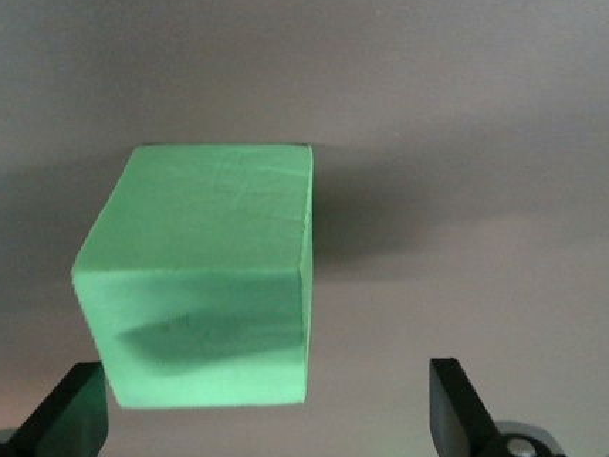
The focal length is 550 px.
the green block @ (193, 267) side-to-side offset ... Left by 1.7cm
